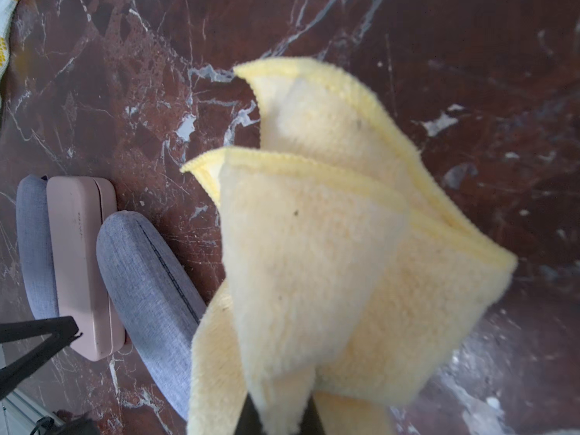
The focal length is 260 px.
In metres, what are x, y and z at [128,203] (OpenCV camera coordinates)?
(-0.146, -0.012, 0.229)

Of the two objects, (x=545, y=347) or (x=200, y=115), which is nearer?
(x=545, y=347)

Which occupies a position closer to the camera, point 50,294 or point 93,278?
point 93,278

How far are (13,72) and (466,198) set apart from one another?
1.573 ft

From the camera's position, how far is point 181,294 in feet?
0.588

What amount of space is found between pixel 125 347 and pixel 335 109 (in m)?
0.301

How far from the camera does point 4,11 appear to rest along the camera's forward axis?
276mm

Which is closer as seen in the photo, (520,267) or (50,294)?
(520,267)

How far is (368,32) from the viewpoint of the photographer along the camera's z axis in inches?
5.05

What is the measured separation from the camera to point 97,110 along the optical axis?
23.4cm

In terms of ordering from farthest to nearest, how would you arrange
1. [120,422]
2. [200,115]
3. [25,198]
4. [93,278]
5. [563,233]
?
[120,422]
[25,198]
[93,278]
[200,115]
[563,233]

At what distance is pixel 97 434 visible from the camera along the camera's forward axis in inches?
5.12

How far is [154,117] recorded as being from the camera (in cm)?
20.1

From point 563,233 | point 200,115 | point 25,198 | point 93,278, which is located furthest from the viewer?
point 25,198

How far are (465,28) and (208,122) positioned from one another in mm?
144

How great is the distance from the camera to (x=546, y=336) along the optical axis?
0.111 meters

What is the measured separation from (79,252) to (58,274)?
0.174 ft

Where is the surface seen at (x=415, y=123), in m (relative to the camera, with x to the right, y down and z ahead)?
(0.057, -0.040, 0.124)

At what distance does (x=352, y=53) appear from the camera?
0.435 feet

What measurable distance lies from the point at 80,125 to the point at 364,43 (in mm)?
271

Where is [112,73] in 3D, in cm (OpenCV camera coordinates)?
(-15.2, -11.4, 21.8)

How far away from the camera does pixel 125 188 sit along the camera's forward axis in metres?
0.229
